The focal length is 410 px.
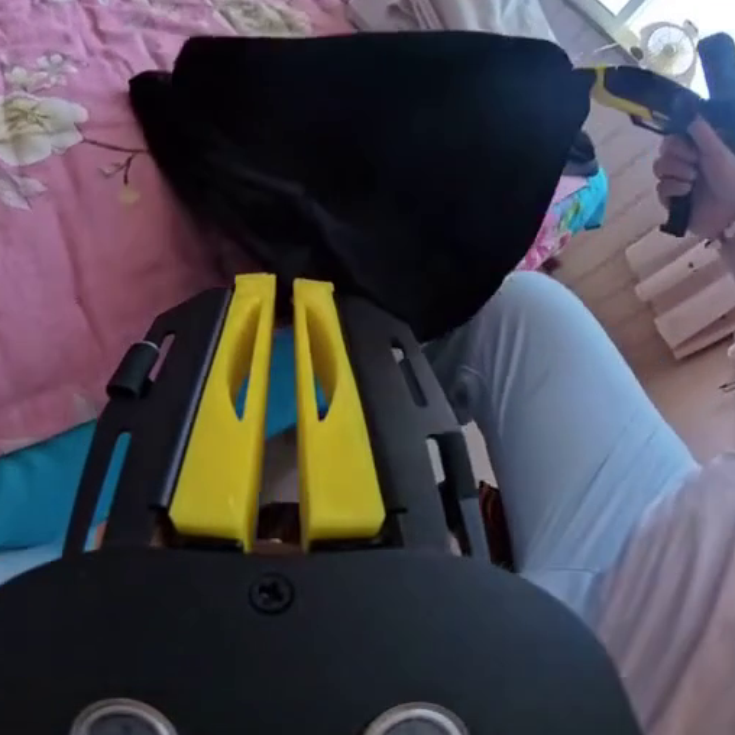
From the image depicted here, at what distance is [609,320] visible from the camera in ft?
6.527

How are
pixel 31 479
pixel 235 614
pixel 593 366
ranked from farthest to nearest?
pixel 593 366 > pixel 31 479 > pixel 235 614

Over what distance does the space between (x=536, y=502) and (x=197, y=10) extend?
78.0 cm

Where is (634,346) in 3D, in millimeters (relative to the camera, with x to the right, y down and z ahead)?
(1412, -40, 1952)

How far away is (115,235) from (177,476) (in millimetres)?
265

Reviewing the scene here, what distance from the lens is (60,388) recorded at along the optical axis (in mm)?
216

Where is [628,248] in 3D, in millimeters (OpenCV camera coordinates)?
(1258, -483, 1693)

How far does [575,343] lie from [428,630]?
0.517 m

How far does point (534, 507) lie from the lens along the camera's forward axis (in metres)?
0.416

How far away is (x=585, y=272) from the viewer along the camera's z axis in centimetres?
197.5

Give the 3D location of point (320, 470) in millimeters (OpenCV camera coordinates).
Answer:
(-8, 19, 74)

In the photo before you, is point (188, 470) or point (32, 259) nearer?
point (188, 470)

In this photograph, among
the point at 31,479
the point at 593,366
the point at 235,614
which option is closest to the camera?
the point at 235,614

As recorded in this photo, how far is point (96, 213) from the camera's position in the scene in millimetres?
243

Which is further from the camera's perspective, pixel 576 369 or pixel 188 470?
pixel 576 369

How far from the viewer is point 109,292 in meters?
0.243

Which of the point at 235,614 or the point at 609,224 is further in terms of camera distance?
the point at 609,224

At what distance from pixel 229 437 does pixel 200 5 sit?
67.8 cm

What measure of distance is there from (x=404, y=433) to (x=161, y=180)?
1.024ft

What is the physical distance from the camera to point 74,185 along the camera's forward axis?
0.235m

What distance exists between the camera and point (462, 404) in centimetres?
62.9

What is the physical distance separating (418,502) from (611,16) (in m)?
2.391

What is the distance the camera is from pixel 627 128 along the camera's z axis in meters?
1.477
